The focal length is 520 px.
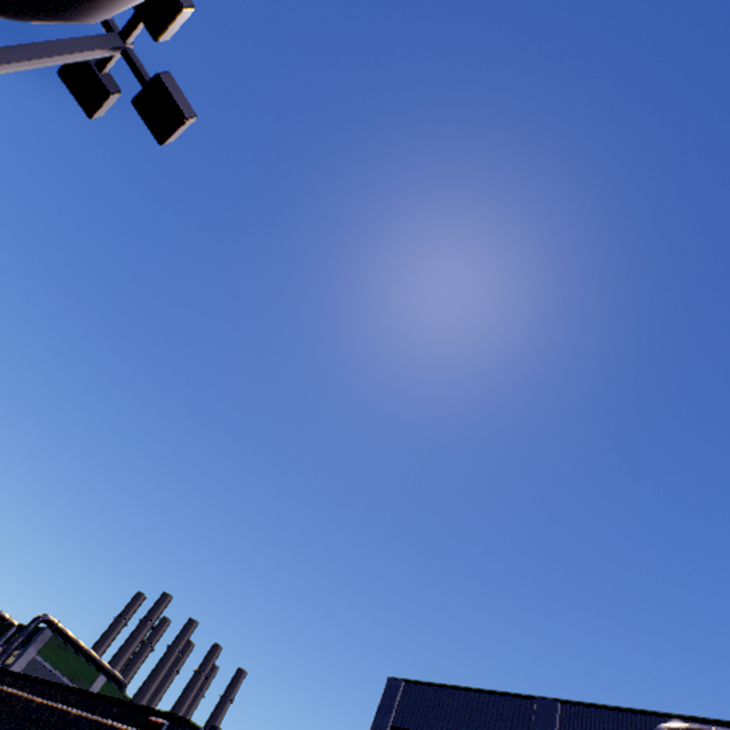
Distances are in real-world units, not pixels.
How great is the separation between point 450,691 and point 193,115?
86.8 ft

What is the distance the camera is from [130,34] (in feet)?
22.9

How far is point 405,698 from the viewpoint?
2495 centimetres

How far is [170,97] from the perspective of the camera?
23.6 ft

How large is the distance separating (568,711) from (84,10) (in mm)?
26425

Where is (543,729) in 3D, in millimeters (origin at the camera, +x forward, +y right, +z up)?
(20530, 7341, -15269)

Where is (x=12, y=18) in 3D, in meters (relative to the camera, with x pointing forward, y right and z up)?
(2.81, -1.86, 1.78)

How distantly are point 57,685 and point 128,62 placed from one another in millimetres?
7425

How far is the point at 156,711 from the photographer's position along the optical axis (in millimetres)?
2271

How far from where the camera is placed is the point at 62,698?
111 inches

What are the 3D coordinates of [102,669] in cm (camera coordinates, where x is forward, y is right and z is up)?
(5298, -2885, -3366)

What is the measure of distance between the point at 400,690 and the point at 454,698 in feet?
9.93

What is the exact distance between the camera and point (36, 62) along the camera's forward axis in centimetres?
602

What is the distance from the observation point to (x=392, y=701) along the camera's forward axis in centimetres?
2491

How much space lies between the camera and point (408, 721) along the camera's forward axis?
78.2 ft

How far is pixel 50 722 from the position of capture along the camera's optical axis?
2.60 meters
